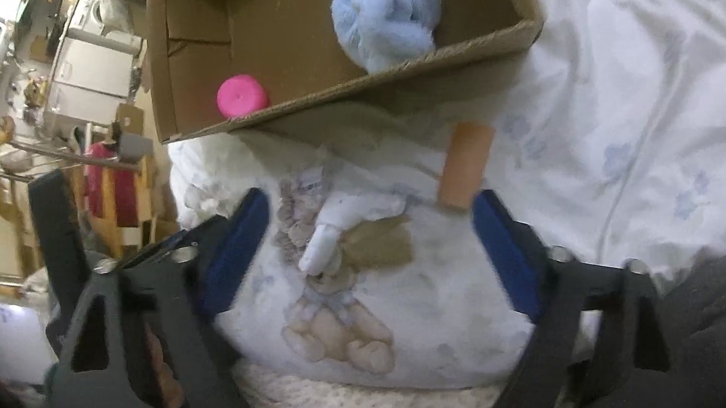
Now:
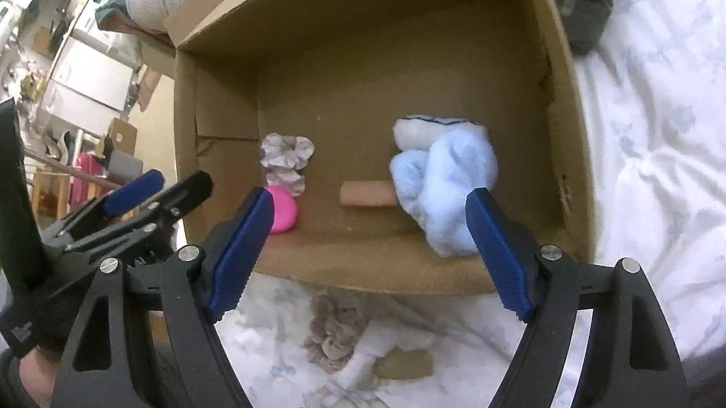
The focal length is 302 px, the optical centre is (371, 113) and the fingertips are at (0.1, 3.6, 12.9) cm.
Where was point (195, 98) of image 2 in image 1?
[167, 7]
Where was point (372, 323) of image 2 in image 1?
[334, 191]
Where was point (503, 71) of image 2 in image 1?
out of view
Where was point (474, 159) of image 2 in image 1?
out of view
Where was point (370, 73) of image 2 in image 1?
out of view
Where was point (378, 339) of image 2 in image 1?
[342, 208]
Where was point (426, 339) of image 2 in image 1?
[394, 203]
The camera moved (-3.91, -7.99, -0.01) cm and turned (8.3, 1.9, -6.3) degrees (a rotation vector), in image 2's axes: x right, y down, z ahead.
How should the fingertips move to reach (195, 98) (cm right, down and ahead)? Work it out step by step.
Match in image 1: (167, 7)
Lens distortion: too large to triangulate
Estimated depth ≈ 24.5 cm
Right of the camera ≈ -16.2 cm
Down from the camera ≈ -1.4 cm
Offset = (right, down, depth) - fingertips = (-16.2, -1.4, 24.5) - (0.1, 3.6, 12.9) = (-16.3, -5.0, 11.6) cm
Between the fingers? no
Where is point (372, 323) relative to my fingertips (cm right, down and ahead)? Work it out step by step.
Match in image 1: (334, 191)
Lens distortion: too large to triangulate
Estimated depth ≈ 18.8 cm
Right of the camera ≈ 0.0 cm
Down from the camera ≈ 15.8 cm
Offset = (right, down, depth) - fingertips = (0.0, 15.8, 18.8) - (0.1, 3.6, 12.9) = (-0.1, 12.2, 5.9) cm
Between the fingers? no
